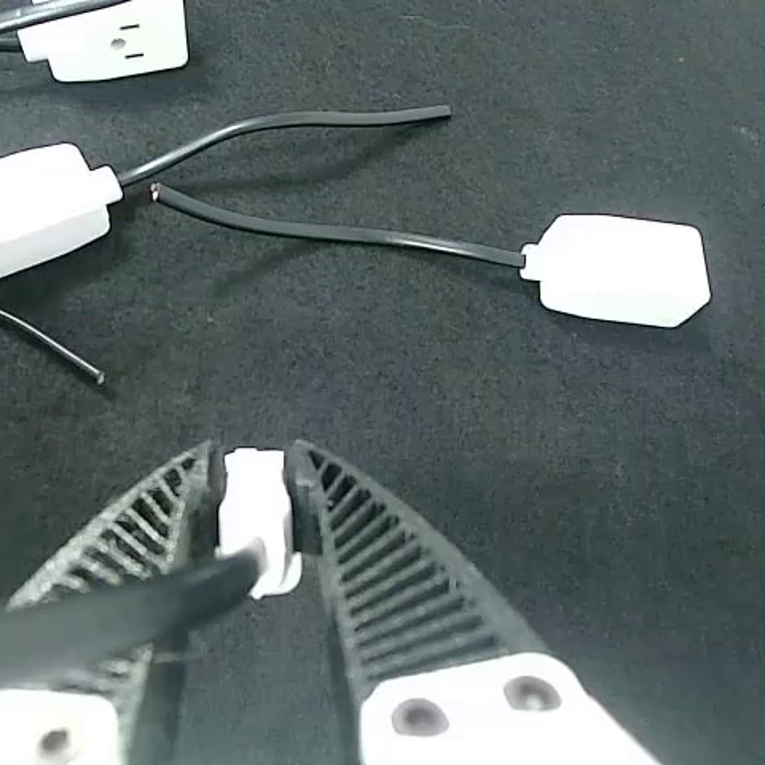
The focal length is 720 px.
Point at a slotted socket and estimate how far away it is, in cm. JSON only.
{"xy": [107, 40], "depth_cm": 25.1}
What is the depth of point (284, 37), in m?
0.279
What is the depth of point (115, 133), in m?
0.255
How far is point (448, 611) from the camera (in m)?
0.091
